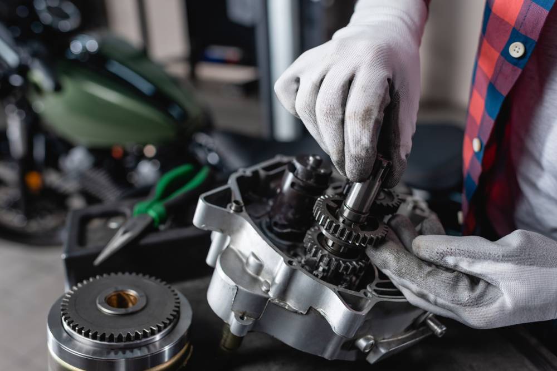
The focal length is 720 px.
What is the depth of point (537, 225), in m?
0.96
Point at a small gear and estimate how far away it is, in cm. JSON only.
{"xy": [120, 308], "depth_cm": 82.2}
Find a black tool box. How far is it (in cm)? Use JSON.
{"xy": [141, 253], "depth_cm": 97.0}
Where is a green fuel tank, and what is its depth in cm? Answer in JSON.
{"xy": [113, 97], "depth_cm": 177.0}
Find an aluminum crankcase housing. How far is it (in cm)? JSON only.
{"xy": [292, 287], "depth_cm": 79.3}
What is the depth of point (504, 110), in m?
0.96
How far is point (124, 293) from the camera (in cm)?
82.8
